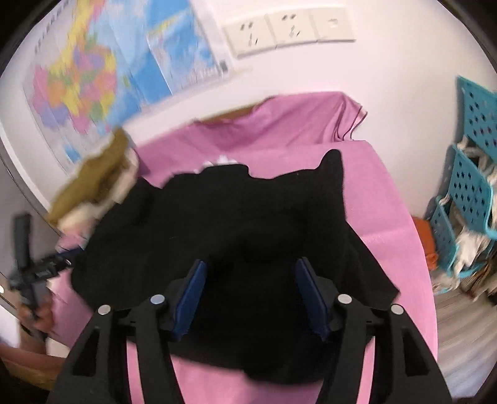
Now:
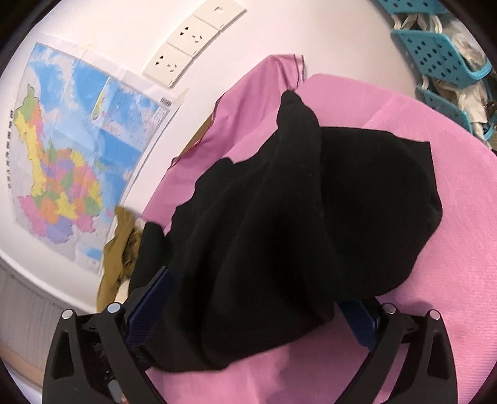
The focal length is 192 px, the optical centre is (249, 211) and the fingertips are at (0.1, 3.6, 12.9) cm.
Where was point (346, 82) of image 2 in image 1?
[384, 178]
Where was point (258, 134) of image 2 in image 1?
[283, 158]
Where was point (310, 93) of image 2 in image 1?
[351, 161]
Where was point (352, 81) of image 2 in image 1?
[389, 179]
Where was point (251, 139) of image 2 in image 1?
[274, 158]
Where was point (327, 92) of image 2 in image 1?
[363, 173]
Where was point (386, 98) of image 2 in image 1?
[402, 224]
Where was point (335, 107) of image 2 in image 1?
[360, 191]
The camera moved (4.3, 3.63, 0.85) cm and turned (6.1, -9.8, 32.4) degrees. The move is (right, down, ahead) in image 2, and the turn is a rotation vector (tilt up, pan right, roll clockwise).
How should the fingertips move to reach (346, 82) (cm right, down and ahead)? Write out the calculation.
In image 1: (384, 178)
Lens distortion: too large to triangulate
Estimated depth ≈ 18.4 cm
Right of the camera ≈ 12.8 cm
Down from the camera ≈ -17.0 cm
Offset = (right, down, depth) - fingertips = (12.8, -17.0, 18.4) - (0.1, 3.6, 12.9) = (12.7, -20.6, 5.5) cm
Between the fingers? no
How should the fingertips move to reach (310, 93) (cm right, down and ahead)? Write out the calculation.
In image 1: (351, 161)
Lens distortion: too large to triangulate
Estimated depth ≈ 22.7 cm
Right of the camera ≈ 8.9 cm
Down from the camera ≈ -17.0 cm
Offset = (right, down, depth) - fingertips = (8.9, -17.0, 22.7) - (0.1, 3.6, 12.9) = (8.8, -20.6, 9.8) cm
Between the fingers? no
